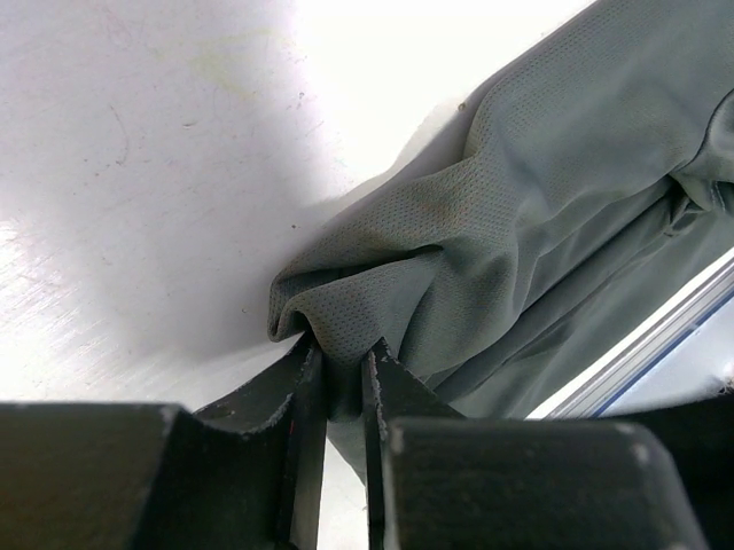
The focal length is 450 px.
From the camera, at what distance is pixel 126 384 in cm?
12.5

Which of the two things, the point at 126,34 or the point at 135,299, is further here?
the point at 135,299

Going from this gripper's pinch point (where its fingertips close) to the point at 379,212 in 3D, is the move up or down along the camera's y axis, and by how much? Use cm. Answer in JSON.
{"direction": "up", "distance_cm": 3.7}

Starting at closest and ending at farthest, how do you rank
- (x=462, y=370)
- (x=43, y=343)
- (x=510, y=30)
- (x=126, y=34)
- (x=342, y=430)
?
1. (x=126, y=34)
2. (x=43, y=343)
3. (x=510, y=30)
4. (x=342, y=430)
5. (x=462, y=370)

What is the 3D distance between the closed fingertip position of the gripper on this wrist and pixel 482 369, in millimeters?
96

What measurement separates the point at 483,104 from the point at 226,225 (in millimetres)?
81

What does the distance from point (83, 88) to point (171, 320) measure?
60 millimetres

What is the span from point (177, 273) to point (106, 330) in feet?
0.075

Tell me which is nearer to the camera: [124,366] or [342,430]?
[124,366]

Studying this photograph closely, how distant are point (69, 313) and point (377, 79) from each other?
9.5 centimetres

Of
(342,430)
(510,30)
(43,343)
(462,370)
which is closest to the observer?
(43,343)

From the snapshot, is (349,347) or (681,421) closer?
(349,347)

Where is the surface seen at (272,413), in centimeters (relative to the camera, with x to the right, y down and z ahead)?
(-1.5, 2.2, 7.5)

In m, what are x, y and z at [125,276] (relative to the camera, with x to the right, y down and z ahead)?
(-0.058, 0.000, 0.108)

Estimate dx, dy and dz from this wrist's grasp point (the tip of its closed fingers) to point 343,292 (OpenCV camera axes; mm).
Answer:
(0, -13, -21)

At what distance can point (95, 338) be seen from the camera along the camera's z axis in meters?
0.113

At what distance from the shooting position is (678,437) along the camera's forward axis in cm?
15.0

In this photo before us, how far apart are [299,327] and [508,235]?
7.3cm

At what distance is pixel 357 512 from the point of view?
0.841ft

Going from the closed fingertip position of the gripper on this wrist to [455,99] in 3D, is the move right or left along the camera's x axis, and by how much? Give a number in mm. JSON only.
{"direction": "right", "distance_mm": 32}

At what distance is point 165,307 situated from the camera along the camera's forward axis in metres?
0.118

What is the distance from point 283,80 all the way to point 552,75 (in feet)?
0.285

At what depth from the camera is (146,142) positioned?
94 mm

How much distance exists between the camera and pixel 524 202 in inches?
5.85

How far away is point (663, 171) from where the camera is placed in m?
0.189

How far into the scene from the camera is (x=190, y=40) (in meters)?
0.088

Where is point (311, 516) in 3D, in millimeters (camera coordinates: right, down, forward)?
(-12, 54, 101)
